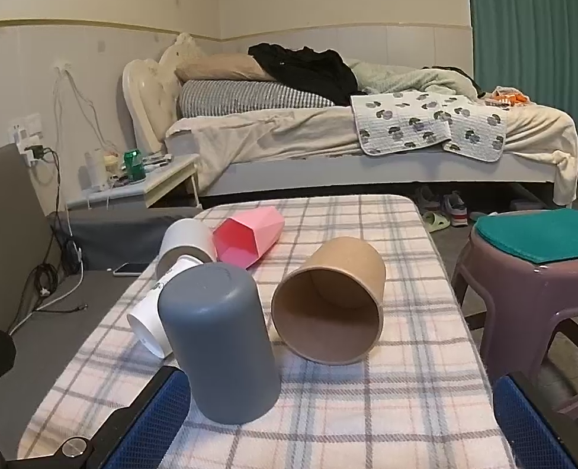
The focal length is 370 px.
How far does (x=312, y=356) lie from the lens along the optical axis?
0.939 ft

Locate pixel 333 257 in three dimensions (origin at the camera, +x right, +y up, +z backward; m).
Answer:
(0.035, -0.018, -0.282)

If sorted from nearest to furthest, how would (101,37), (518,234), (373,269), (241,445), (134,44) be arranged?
(241,445) < (373,269) < (518,234) < (101,37) < (134,44)

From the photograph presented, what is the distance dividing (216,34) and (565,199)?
2.769 metres

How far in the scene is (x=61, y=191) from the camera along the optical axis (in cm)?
118.8

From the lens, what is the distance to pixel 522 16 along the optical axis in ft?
7.454

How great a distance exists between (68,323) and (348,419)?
77.8cm

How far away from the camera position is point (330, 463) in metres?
0.197

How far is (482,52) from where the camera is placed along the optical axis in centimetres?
249.1

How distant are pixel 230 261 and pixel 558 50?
11.514 ft

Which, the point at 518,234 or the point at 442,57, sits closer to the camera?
the point at 518,234

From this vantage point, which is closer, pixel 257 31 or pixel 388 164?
pixel 388 164

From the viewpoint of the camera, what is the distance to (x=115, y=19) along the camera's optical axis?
4.655 feet

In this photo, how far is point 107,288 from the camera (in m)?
0.878

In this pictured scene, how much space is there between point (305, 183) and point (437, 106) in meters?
0.670

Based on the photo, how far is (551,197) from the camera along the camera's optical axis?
4.808 feet

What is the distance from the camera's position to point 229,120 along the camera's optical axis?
163.4 centimetres

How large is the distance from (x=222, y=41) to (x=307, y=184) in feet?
6.391

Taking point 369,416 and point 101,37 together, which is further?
point 101,37

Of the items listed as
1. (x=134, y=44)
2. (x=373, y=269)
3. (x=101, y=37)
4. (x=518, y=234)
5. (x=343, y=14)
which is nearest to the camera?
(x=373, y=269)

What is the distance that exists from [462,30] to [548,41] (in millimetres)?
856

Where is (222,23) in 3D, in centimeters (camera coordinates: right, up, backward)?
(-61.3, 178.5, -269.6)

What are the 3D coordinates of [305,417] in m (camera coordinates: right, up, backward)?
(0.009, -0.130, -0.237)
